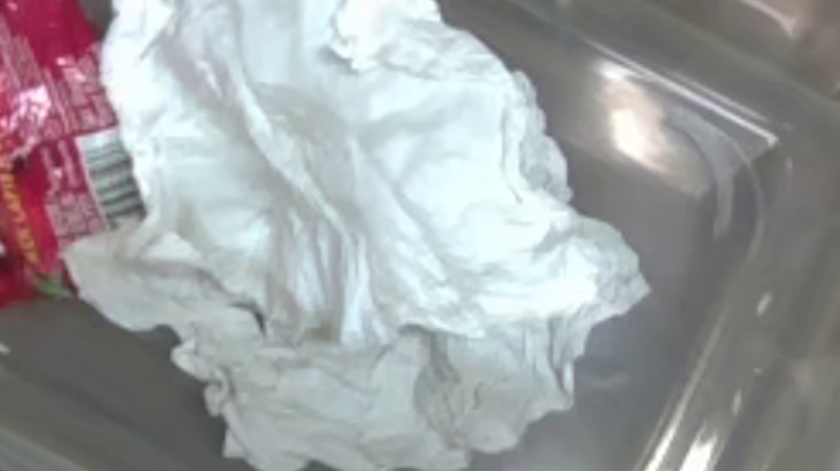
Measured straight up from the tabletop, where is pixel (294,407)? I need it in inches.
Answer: 0.8 inches
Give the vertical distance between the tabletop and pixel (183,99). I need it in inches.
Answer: 1.2 inches
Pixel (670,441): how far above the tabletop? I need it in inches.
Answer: 0.0 inches
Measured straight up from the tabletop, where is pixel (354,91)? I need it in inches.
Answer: 1.3 inches
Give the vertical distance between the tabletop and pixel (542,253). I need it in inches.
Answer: 1.2 inches
